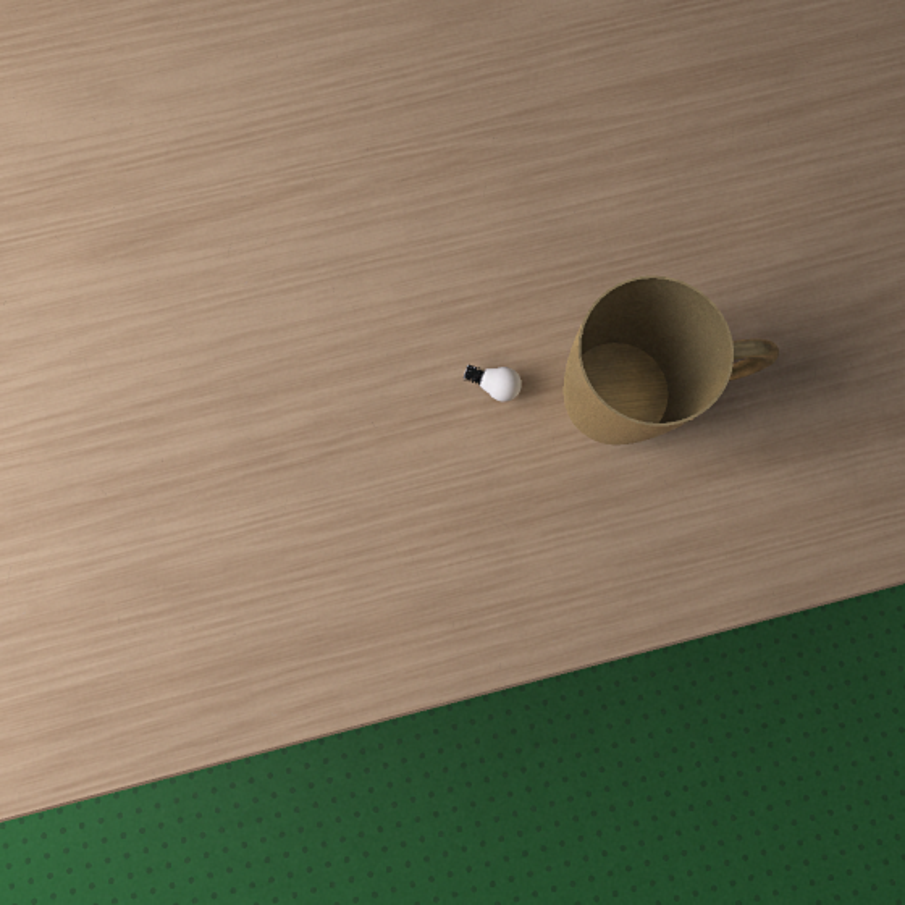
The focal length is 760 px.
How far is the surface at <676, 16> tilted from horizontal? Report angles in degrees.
0°.
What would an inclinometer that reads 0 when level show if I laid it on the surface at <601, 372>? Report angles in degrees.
0°.
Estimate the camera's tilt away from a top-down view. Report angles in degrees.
9°.
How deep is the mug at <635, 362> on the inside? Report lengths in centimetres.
9.2 cm.
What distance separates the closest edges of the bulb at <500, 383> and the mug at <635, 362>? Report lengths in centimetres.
2.6 cm.
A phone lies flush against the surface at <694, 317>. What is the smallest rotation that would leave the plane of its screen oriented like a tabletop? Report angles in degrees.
88°.
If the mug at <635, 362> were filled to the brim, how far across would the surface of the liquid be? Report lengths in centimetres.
7.6 cm.
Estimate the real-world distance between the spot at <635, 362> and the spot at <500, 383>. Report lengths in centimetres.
8.9 cm.
